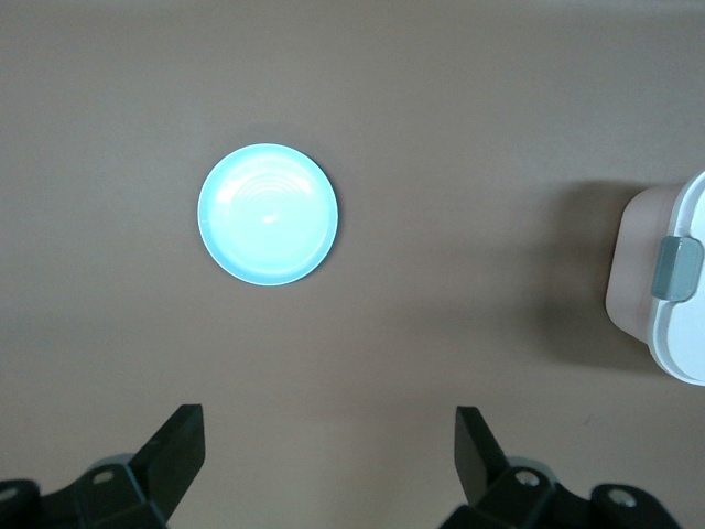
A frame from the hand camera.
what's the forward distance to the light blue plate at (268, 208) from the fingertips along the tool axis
Approx. 0.422 m.
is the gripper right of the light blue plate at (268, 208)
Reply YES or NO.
YES.
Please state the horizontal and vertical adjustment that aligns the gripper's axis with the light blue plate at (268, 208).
0.109 m left / 0.107 m up.
